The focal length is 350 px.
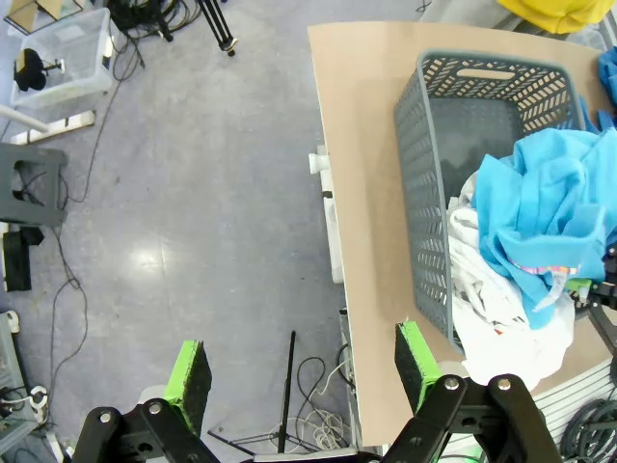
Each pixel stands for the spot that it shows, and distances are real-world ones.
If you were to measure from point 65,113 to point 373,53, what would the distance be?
1.499 m

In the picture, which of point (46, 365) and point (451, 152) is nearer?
point (451, 152)

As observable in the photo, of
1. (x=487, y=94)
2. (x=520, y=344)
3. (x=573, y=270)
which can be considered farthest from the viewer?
(x=487, y=94)

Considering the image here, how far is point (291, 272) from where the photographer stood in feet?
4.285

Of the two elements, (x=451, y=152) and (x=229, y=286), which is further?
(x=229, y=286)

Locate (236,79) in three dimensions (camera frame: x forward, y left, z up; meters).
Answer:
(1.279, 0.281, 0.613)

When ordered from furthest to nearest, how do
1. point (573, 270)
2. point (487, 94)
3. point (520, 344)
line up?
point (487, 94), point (520, 344), point (573, 270)

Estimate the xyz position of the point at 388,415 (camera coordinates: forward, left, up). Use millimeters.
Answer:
(437, -115, -255)

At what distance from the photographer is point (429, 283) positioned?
1.190 feet

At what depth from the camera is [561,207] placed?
281 mm

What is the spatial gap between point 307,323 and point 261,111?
0.836m

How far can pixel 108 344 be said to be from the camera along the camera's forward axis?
4.236ft

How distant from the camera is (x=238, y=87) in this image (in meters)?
1.280

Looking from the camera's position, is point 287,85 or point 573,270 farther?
point 287,85

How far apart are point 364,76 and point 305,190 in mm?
881

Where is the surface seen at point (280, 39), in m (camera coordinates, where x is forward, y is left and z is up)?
(1.280, 0.112, 0.799)

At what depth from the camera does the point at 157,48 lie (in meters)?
1.266

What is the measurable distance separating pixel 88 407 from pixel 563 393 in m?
1.850

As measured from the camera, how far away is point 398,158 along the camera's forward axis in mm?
427

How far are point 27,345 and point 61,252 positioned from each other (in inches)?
22.49

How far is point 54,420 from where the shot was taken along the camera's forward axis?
1286mm

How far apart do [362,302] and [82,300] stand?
136.8 centimetres

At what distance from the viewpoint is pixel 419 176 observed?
361mm
